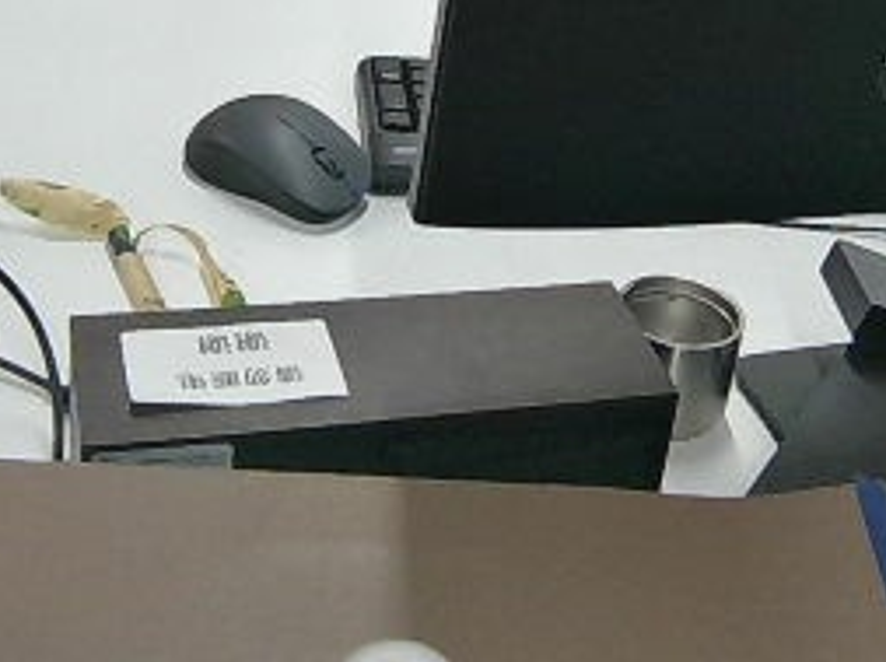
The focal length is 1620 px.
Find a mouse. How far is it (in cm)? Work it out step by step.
Position in the image: (264, 148)
Endpoints: (202, 120), (367, 189)
Size in the image = sqrt((367 - 202)^2 + (189 - 120)^2) = 179 px
Physical size: about 9.7 cm
Distance = focal length * physical size / size in the image = 1620 * 9.7 / 179 = 87.8 cm
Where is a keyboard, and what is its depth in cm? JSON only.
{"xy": [386, 85], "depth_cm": 94.0}
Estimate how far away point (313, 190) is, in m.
0.83
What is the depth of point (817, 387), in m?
0.75
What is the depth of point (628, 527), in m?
0.50
